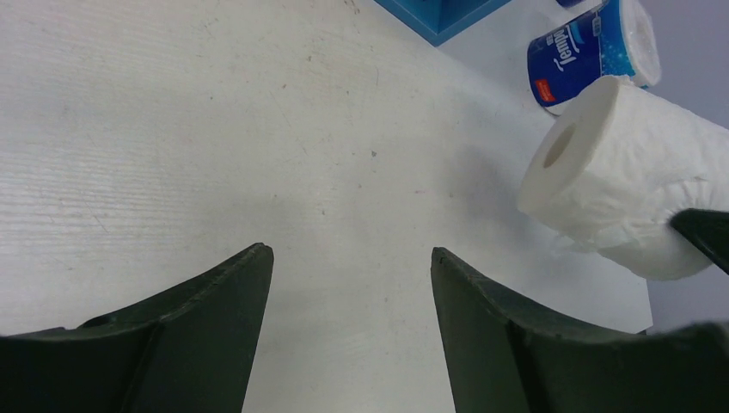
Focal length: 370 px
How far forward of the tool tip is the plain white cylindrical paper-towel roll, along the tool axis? 7.9 cm
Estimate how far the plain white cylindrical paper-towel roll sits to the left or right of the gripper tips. Right 16.1 cm
